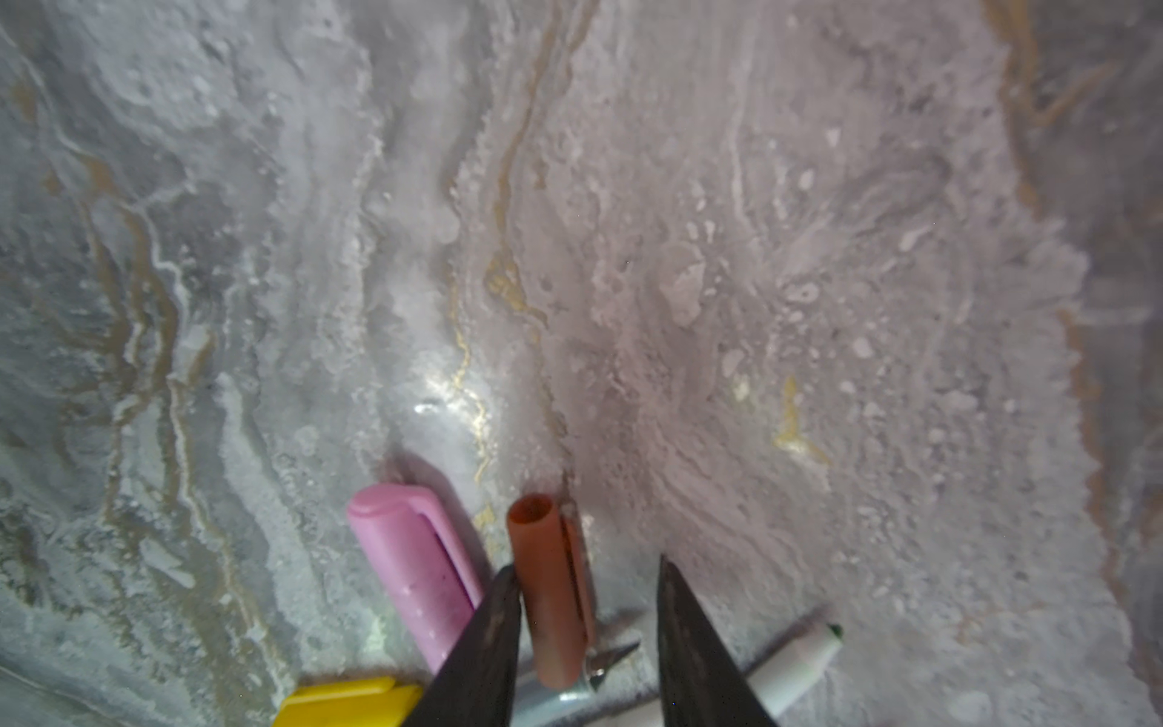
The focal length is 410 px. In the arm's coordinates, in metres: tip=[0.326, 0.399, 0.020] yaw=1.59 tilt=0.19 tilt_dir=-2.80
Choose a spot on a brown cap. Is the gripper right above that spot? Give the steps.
Brown cap: pixel (550, 592)
Where the gripper would land: (580, 587)
Offset right in the image ≈ -0.007 m
Offset up in the image ≈ 0.003 m
Image right, in the arm's axes = (cos(yaw), sin(yaw)) = (cos(1.59), sin(1.59)) = (-0.019, 1.000)
Image up, in the arm's axes = (-sin(yaw), cos(yaw)) = (-1.000, -0.019)
Move = offset right × image right + offset up × image up = -0.007 × (-0.019, 1.000) + 0.003 × (-1.000, -0.019) = (-0.003, -0.007) m
Target = tip + move = (0.326, 0.399) + (-0.003, -0.007) = (0.323, 0.392) m
Length of the move = √((-0.003)² + (-0.007)²) = 0.008 m
Lined up (within 0.02 m)? 0.008 < 0.02, so yes
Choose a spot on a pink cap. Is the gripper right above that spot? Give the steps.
Pink cap: pixel (416, 566)
Where the gripper would land: (580, 587)
Offset right in the image ≈ -0.036 m
Offset up in the image ≈ 0.009 m
Image right, in the arm's axes = (cos(yaw), sin(yaw)) = (cos(1.59), sin(1.59)) = (-0.019, 1.000)
Image up, in the arm's axes = (-sin(yaw), cos(yaw)) = (-1.000, -0.019)
Move = offset right × image right + offset up × image up = -0.036 × (-0.019, 1.000) + 0.009 × (-1.000, -0.019) = (-0.008, -0.036) m
Target = tip + move = (0.326, 0.399) + (-0.008, -0.036) = (0.318, 0.363) m
Length of the move = √((-0.008)² + (-0.036)²) = 0.037 m
Lined up (within 0.02 m)? 0.037 ≥ 0.02, so no
